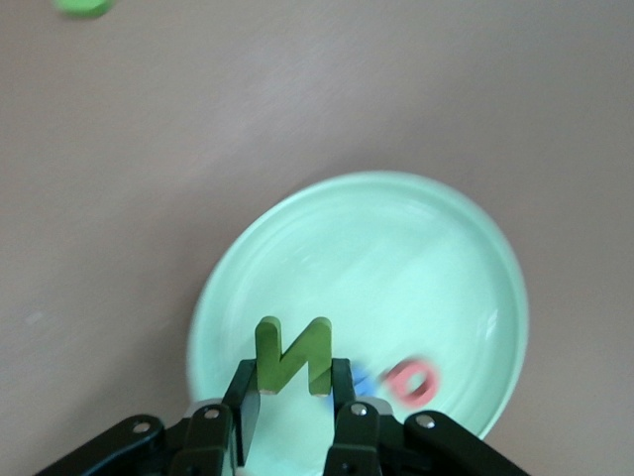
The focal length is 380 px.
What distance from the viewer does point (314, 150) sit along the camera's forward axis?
221 mm

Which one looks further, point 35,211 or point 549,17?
point 549,17

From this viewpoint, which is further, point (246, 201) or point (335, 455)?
point (246, 201)

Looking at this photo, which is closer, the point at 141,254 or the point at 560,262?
the point at 141,254

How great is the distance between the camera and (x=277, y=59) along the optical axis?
0.21m

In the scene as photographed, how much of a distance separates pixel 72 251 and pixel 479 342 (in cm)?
24.9

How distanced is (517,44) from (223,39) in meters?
0.18

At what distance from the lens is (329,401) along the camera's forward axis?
0.794 feet

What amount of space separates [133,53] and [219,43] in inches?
1.75

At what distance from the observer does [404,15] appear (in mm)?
220

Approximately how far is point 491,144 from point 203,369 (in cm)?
21.8

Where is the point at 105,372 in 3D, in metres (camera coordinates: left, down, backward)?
(0.122, 0.076, -0.218)

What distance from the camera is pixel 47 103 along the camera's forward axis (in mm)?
194

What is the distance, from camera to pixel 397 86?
0.737 ft

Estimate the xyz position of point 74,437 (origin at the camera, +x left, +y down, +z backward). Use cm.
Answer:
(14.1, 11.5, -21.9)

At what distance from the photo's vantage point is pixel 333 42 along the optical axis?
215mm

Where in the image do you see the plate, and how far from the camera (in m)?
(396,249), 0.234 m

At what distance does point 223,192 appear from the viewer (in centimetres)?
21.6
